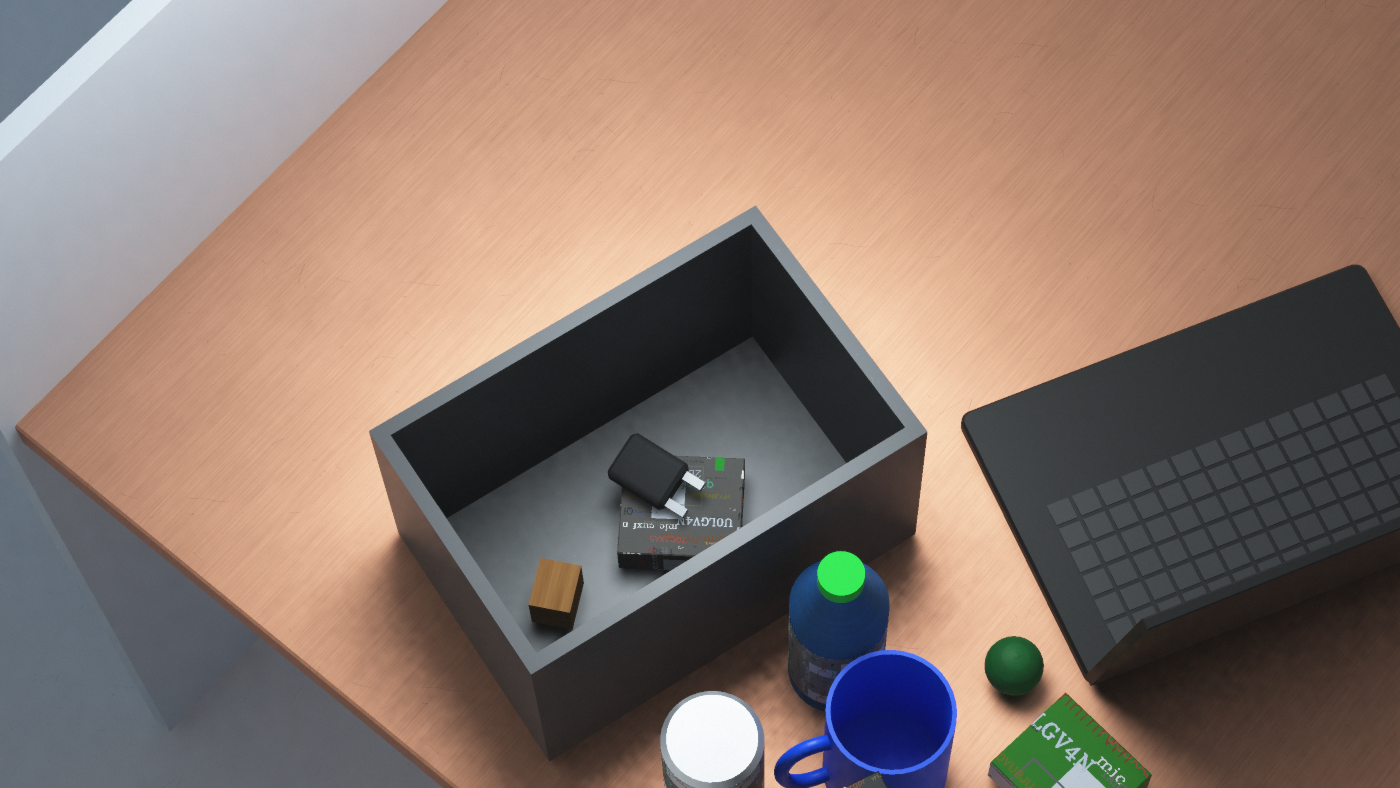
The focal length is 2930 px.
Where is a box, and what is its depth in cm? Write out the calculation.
Location: (677, 534)
Edge pixels: (620, 510), (742, 515)
Apparent size = √((742 − 620)² + (515 − 510)²) = 122 px
True size ≈ 8.5 cm
Depth = focal length × true size / apparent size = 2930 × 8.5 / 122 = 204.1 cm
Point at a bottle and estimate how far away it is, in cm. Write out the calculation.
Location: (833, 622)
Edge pixels: (791, 590), (860, 656)
Apparent size = √((860 − 791)² + (656 − 590)²) = 95 px
True size ≈ 6.1 cm
Depth = focal length × true size / apparent size = 2930 × 6.1 / 95 = 188.1 cm
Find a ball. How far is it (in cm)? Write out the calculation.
Location: (1014, 665)
Edge pixels: (997, 641), (1030, 690)
Apparent size = √((1030 − 997)² + (690 − 641)²) = 59 px
True size ≈ 3.9 cm
Depth = focal length × true size / apparent size = 2930 × 3.9 / 59 = 193.7 cm
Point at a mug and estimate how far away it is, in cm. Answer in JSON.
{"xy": [881, 726], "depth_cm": 197.1}
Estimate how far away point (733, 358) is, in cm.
209.3
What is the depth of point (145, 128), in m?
1.984
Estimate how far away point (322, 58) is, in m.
2.127
